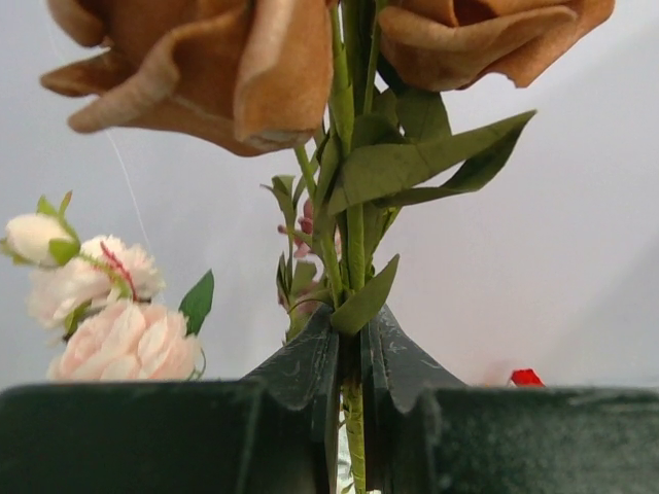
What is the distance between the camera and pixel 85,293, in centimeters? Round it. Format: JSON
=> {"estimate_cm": 26}
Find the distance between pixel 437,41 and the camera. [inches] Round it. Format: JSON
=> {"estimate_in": 3}
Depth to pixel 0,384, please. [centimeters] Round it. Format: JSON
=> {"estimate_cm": 54}
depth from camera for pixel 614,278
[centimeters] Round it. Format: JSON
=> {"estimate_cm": 63}
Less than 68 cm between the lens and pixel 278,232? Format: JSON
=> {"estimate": true}
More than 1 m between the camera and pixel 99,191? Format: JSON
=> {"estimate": false}
